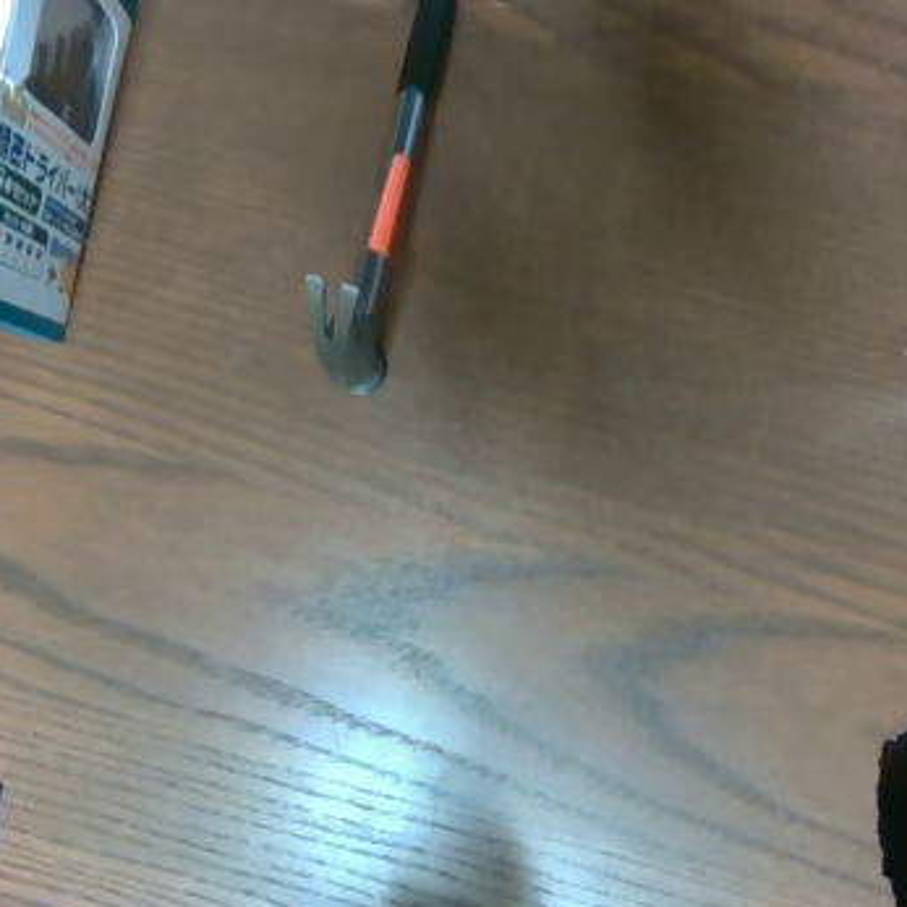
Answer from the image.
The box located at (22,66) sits 0.254 metres from the gripper's fingertips.
